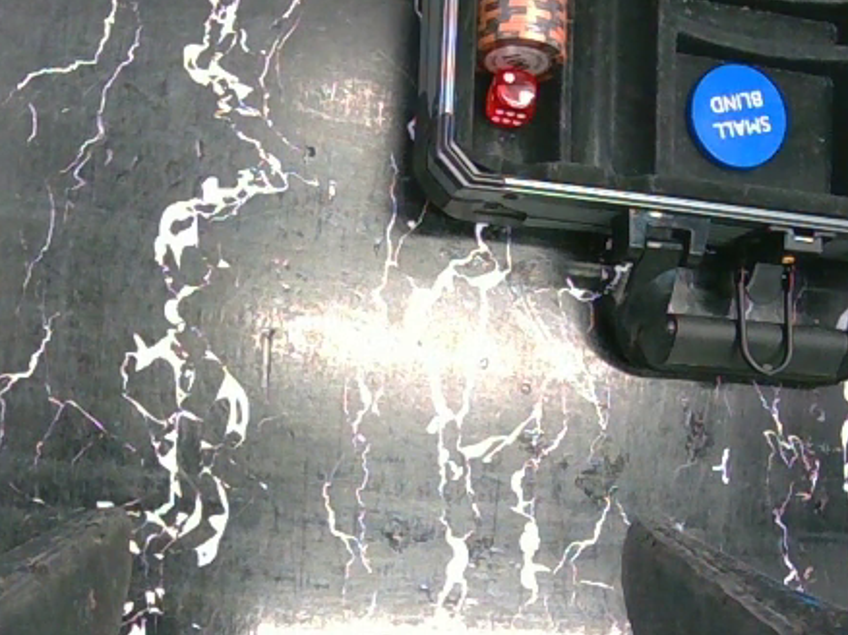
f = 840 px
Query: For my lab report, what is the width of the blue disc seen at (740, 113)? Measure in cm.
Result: 4.9
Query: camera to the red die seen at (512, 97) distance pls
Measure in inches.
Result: 13.8
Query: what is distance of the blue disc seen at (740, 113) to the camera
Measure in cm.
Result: 38.4
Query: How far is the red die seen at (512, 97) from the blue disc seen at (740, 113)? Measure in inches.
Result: 4.6
